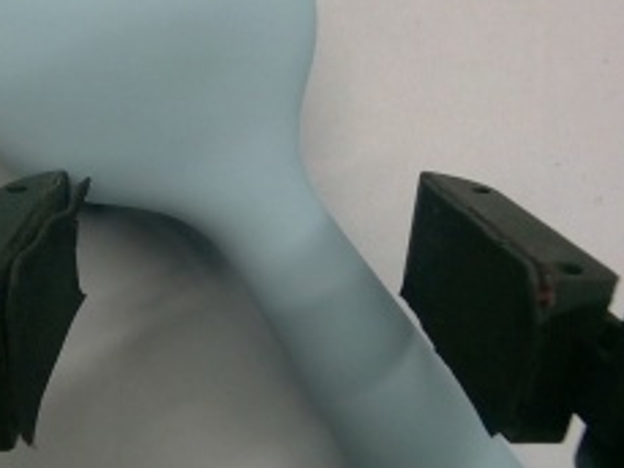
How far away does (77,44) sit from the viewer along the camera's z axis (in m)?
0.085

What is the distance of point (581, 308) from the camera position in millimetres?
79

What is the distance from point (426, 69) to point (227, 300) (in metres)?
0.074

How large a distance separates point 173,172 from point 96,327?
0.141 ft

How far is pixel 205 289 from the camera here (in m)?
0.124

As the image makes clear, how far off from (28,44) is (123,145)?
0.021 m

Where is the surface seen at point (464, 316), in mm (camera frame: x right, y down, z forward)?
(22, 13, 94)

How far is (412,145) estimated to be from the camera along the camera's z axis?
14.4cm

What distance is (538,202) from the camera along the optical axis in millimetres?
152

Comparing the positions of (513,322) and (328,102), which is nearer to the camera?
(513,322)

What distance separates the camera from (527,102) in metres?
0.156

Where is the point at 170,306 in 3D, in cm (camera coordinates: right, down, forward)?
(-3.0, 1.5, 12.1)

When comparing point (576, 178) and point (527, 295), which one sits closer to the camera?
point (527, 295)

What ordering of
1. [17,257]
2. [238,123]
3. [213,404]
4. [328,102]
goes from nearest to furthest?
1. [17,257]
2. [238,123]
3. [213,404]
4. [328,102]

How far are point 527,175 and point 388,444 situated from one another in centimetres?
8.0

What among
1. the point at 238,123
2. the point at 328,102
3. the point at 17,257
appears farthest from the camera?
the point at 328,102

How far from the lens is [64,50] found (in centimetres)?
8.6

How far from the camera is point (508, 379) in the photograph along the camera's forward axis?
0.084m

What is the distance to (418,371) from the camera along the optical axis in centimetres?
10.2

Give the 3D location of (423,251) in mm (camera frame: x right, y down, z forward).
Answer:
(18, 3, 104)

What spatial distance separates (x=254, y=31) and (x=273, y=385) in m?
0.072

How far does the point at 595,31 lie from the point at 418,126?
0.058 metres
